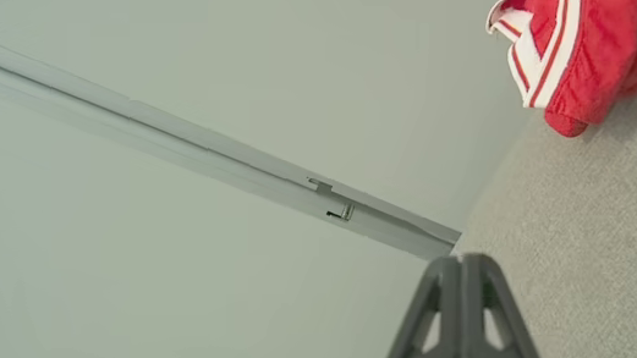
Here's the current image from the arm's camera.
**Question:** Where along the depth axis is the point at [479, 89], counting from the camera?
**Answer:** roughly 77.9cm

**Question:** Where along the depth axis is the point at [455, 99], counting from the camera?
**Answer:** roughly 79.1cm

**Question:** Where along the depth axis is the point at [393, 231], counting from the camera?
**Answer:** roughly 89.2cm

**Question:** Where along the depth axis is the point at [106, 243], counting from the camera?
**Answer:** roughly 94.8cm

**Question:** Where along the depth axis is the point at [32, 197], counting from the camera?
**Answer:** roughly 93.1cm

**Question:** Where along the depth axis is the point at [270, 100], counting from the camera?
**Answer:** roughly 82.7cm

